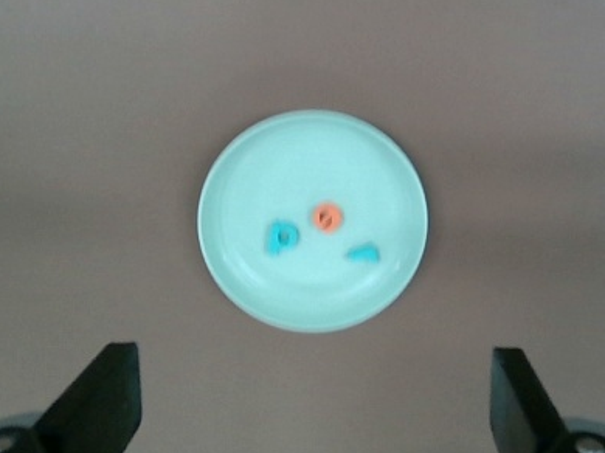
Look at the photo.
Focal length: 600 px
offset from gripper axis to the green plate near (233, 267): 3.9in left; 3.8in down.
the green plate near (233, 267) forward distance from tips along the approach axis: 14.5in.
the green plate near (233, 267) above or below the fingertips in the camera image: Above.
